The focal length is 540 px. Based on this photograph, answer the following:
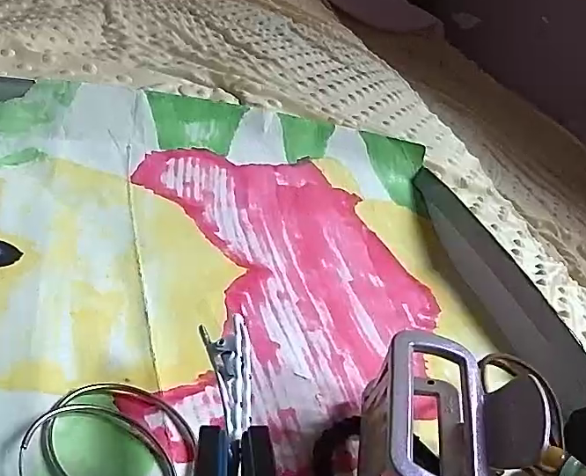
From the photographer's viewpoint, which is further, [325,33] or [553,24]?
[553,24]

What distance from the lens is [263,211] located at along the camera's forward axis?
0.912ft

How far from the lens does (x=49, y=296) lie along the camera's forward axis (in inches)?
6.83

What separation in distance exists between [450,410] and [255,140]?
191mm

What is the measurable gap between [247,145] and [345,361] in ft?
0.471

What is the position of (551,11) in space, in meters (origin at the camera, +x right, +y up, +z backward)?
(0.651, 0.576, -1.163)

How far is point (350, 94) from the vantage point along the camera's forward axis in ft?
1.668

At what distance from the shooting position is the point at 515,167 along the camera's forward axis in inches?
30.34

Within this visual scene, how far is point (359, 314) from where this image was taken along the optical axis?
238mm

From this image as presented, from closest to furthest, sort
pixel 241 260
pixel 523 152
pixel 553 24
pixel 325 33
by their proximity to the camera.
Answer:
pixel 241 260 → pixel 325 33 → pixel 523 152 → pixel 553 24

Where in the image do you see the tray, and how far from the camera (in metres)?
[512,289], 0.270 metres

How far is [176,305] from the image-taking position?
7.78 inches

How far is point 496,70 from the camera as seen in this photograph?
134.0cm

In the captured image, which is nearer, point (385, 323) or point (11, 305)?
point (11, 305)

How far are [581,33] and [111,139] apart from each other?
1195 millimetres

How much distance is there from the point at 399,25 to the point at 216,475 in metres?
1.324

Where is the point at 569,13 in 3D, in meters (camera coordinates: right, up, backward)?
(0.671, 0.552, -1.104)

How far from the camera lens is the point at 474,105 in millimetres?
1010
